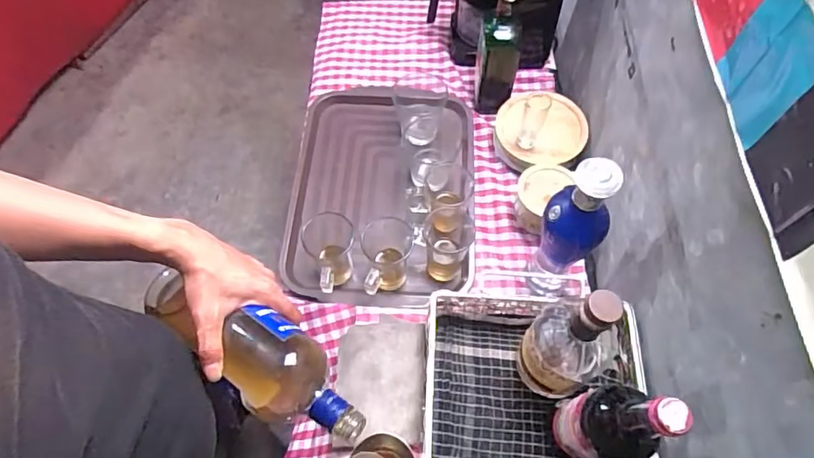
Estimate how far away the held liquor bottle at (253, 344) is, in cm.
51.7
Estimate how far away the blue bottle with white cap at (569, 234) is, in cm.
64.2
